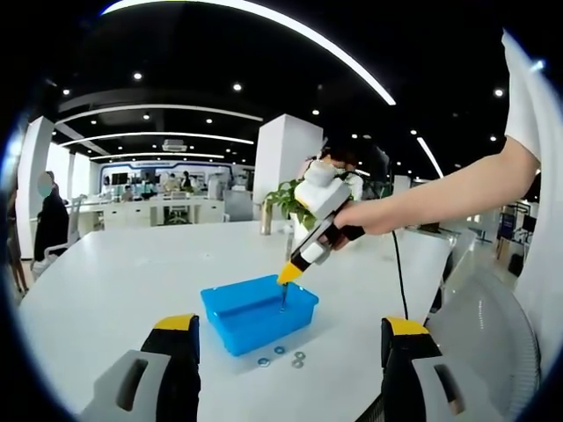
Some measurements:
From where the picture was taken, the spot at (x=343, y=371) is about 19.4 cm away.
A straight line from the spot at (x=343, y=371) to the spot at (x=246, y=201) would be 279.5 cm long.
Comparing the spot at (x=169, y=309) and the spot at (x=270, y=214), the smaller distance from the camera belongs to the spot at (x=169, y=309).
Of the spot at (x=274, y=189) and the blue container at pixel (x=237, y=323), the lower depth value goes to the blue container at pixel (x=237, y=323).
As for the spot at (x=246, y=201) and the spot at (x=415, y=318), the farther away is the spot at (x=246, y=201).
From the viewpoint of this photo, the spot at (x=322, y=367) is 20.5 cm away.
